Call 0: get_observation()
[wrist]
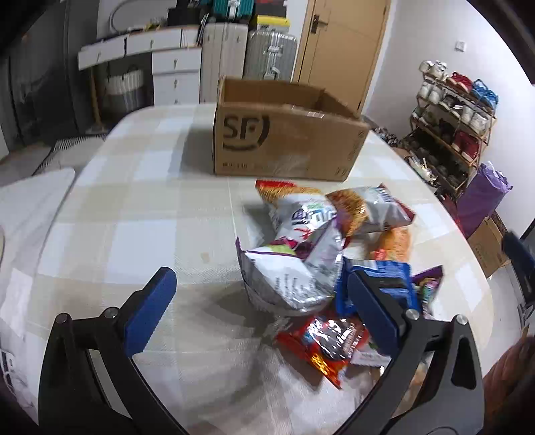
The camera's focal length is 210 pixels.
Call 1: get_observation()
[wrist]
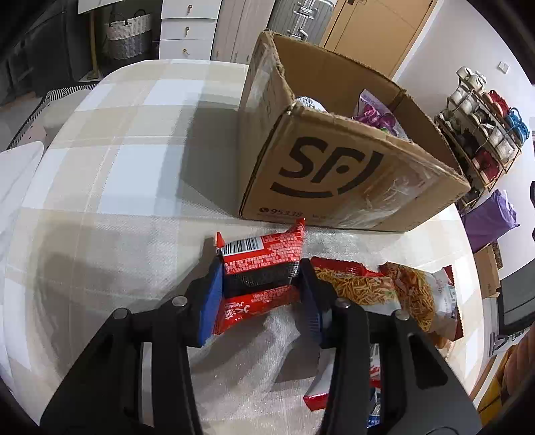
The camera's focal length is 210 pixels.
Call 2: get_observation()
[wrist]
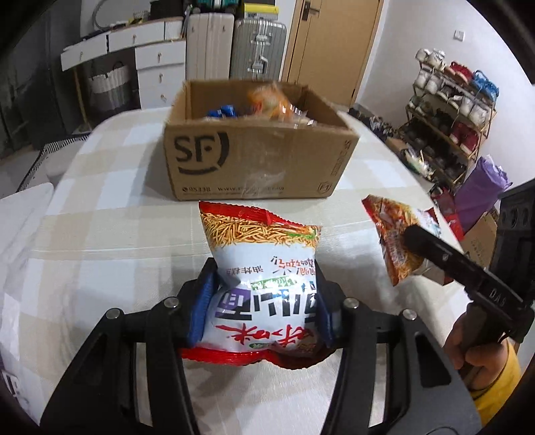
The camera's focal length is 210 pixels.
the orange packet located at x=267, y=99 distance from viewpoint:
257 millimetres.
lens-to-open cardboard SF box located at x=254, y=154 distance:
220 millimetres.
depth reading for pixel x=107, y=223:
228 millimetres.
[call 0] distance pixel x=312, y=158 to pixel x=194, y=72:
1552 millimetres.
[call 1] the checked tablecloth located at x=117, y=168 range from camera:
190 millimetres.
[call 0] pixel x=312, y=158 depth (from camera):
301 millimetres.
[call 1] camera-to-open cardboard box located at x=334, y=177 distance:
132 millimetres.
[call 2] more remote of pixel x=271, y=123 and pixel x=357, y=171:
Pixel x=357, y=171.
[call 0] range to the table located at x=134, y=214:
254 millimetres.
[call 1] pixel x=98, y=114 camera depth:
223 millimetres.
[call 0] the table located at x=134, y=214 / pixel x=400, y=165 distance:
638 millimetres.
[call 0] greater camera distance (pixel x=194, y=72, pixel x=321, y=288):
Pixel x=194, y=72.
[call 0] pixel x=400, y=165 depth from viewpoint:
485 millimetres.
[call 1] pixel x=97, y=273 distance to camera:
134 millimetres.
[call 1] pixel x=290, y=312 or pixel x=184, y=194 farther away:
Pixel x=184, y=194.
